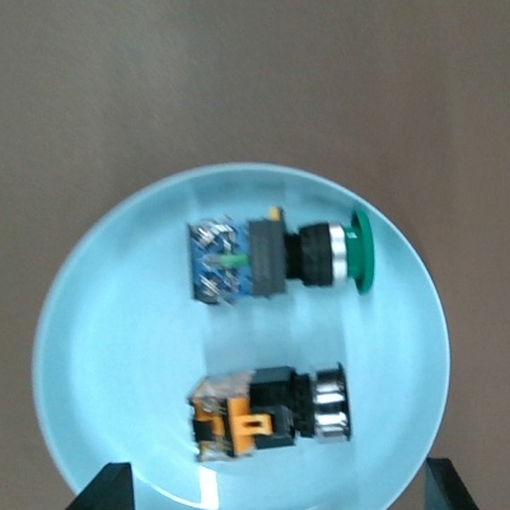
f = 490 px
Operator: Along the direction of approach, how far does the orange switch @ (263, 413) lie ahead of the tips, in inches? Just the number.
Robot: 1.6
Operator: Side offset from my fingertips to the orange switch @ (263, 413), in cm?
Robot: 1.0 left
